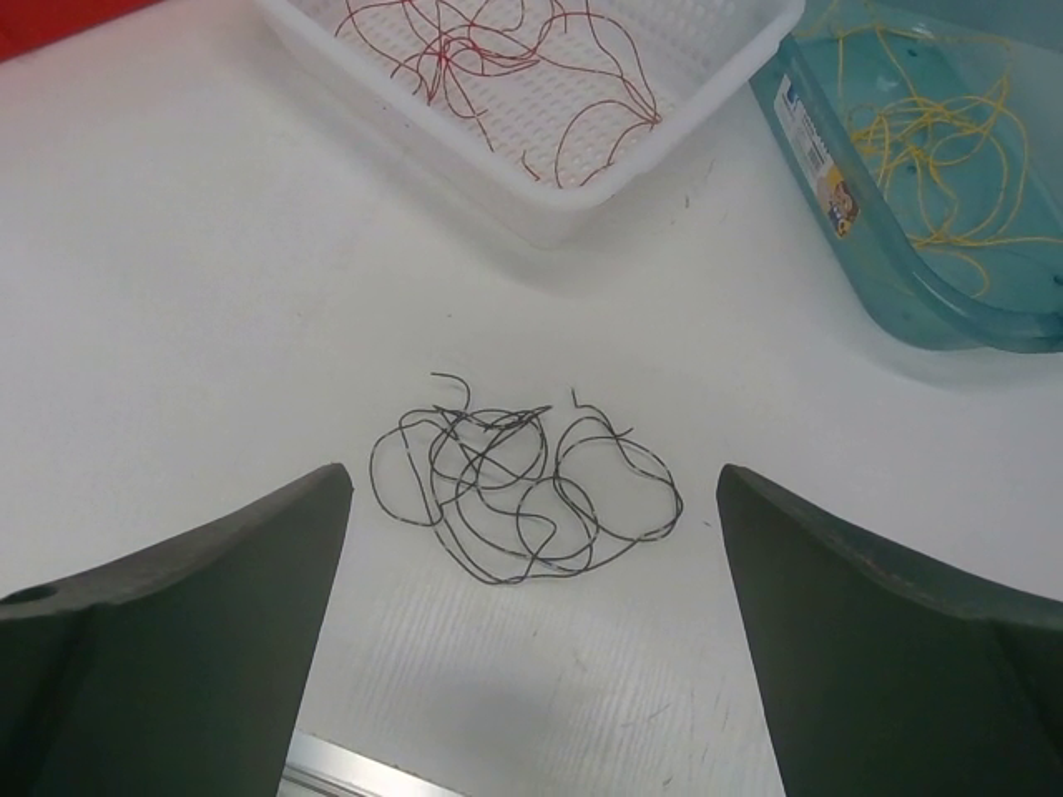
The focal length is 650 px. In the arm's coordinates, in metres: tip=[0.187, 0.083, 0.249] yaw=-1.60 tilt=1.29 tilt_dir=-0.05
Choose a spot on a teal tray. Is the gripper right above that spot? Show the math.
Teal tray: pixel (935, 299)
Spot straight below the gripper: (507, 605)
Offset right in the image ≈ 0.244 m
Offset up in the image ≈ 0.162 m
Image right, in the arm's axes = (cos(yaw), sin(yaw)) = (cos(-1.60), sin(-1.60)) = (-0.029, -1.000)
Image up, in the arm's axes = (-sin(yaw), cos(yaw)) = (1.000, -0.029)
Move = offset right × image right + offset up × image up = 0.244 × (-0.029, -1.000) + 0.162 × (1.000, -0.029) = (0.155, -0.249) m
New position = tip + move = (0.187, 0.083) + (0.155, -0.249) = (0.342, -0.166) m
Distance to move = √(0.155² + (-0.249)²) = 0.293 m
Lined up (within 0.02 m)? 0.293 ≥ 0.02, so no
